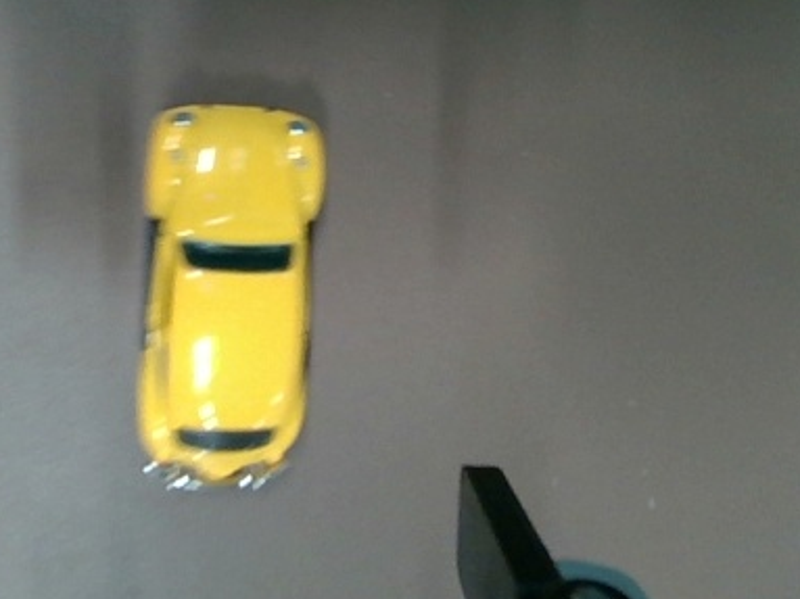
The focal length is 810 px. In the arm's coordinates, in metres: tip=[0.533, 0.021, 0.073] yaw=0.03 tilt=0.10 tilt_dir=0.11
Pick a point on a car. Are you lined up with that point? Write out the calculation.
Car: pixel (228, 320)
Spot straight below the gripper: (223, 411)
Gap right in the image ~ 0.002 m
Gap up in the image ~ 0.023 m
Image right, in the arm's axes = (cos(yaw), sin(yaw)) = (cos(0.03), sin(0.03)) = (1.000, 0.030)
Image up, in the arm's axes = (-sin(yaw), cos(yaw)) = (-0.030, 1.000)
Move = gap right * image right + gap up * image up = 0.002 * (1.000, 0.030) + 0.023 * (-0.030, 1.000) = (0.001, 0.023) m
Goal = tip + move = (0.533, 0.021) + (0.001, 0.023) = (0.534, 0.044) m
Distance to move = sqrt(0.001**2 + 0.023**2) = 0.023 m
Lined up (within 0.02 m)? 0.023 >= 0.02, so no
